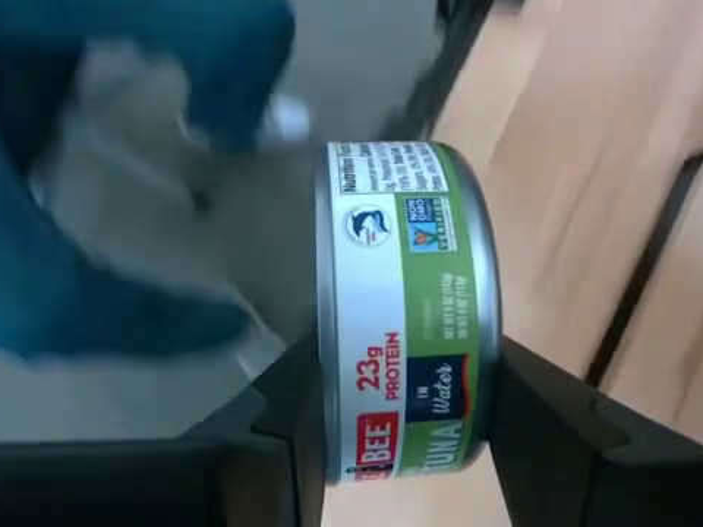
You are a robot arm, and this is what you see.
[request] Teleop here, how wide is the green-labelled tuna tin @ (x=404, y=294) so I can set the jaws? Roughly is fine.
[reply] 3 centimetres
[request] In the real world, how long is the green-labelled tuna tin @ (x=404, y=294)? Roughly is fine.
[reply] 7 centimetres
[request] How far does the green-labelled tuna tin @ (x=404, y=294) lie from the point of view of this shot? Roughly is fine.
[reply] 9 centimetres
